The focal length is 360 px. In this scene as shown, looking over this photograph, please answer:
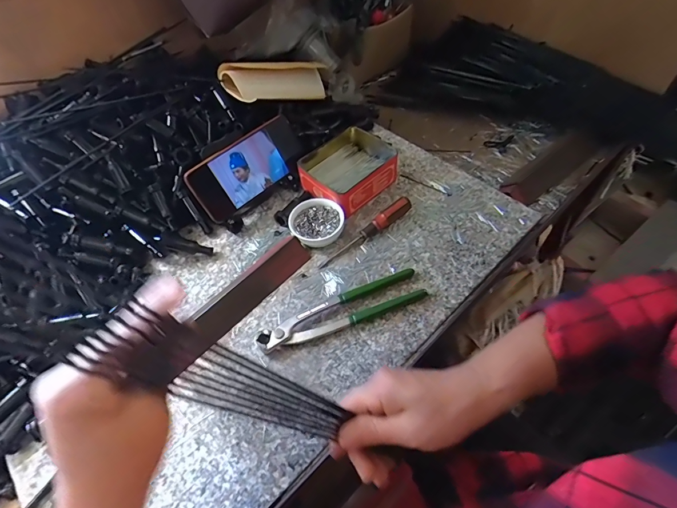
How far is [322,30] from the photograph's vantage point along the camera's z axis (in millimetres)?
699

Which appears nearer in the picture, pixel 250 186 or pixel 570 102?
pixel 250 186

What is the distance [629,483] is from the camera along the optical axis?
210mm

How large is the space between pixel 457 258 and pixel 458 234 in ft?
0.130

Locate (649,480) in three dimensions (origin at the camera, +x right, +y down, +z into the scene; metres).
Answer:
(0.179, 0.130, 0.205)

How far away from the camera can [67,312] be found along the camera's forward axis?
1.351 ft

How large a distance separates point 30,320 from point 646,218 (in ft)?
5.664

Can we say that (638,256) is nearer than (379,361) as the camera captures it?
No

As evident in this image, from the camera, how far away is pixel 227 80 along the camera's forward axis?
0.539 meters

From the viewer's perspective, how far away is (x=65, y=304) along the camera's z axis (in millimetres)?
415

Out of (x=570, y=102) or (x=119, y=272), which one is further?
(x=570, y=102)

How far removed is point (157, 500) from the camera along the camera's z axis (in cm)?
32.6

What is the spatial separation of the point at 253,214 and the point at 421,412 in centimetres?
36.7

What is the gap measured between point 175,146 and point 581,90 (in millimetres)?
660

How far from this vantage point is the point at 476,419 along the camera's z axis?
26.9cm

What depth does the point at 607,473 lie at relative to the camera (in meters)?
0.218

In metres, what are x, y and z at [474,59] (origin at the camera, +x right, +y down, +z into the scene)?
(0.263, -0.375, 0.687)

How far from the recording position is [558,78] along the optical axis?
23.65 inches

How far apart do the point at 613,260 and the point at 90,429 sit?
1656mm

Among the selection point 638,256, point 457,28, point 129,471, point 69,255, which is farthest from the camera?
point 638,256

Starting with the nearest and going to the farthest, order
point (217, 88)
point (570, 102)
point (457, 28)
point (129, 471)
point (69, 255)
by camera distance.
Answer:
point (129, 471) → point (69, 255) → point (217, 88) → point (570, 102) → point (457, 28)

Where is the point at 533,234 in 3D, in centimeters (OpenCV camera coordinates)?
(27.5, -2.8, 50.1)
